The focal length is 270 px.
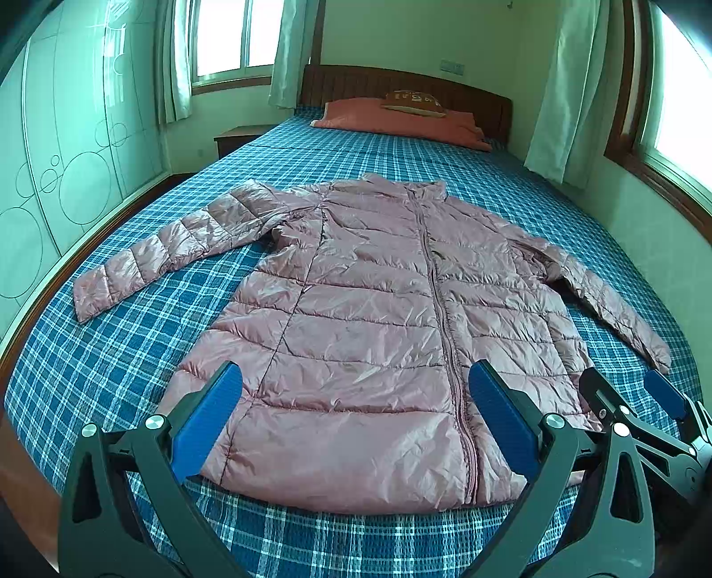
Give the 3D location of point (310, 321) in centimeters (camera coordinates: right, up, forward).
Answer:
(-5.2, -3.6, 30.4)

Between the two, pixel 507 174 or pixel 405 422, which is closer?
pixel 405 422

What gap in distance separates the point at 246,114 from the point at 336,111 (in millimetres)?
817

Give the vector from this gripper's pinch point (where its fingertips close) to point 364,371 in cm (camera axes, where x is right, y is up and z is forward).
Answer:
(0.8, -4.6, 12.6)

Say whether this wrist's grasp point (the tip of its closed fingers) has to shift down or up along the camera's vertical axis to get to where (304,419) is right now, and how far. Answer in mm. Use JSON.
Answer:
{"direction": "down", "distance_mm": 75}

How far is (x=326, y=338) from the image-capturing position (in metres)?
0.289

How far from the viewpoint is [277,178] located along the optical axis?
2.168 ft

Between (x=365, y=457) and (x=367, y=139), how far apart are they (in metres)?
1.231

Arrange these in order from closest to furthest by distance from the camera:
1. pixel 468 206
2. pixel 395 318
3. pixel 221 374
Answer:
1. pixel 221 374
2. pixel 395 318
3. pixel 468 206

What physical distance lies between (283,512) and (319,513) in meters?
0.029

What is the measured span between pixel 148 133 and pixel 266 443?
8.328ft

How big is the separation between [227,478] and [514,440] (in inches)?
7.84

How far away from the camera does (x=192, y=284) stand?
1.110 ft

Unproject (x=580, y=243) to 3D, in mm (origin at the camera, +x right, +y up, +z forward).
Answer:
(632, 127, 578)

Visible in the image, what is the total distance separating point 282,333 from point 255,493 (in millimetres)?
171

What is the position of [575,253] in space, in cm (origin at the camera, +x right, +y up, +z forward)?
(55.3, 8.9, 52.8)

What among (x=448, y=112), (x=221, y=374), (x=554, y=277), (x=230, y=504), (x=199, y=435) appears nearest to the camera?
(x=199, y=435)

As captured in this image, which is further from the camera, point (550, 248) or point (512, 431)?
point (550, 248)

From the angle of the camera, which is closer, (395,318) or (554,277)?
(395,318)

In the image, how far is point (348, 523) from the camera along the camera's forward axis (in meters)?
0.157

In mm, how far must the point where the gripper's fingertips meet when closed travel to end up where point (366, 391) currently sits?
121

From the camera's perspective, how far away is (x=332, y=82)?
4.805 feet

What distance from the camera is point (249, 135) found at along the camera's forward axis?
1477 millimetres

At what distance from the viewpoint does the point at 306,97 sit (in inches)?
60.53

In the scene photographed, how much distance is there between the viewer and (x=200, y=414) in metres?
0.074

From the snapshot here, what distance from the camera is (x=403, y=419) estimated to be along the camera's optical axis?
20.8cm

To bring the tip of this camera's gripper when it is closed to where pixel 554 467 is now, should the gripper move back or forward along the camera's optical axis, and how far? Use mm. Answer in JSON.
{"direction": "back", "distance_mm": 86}
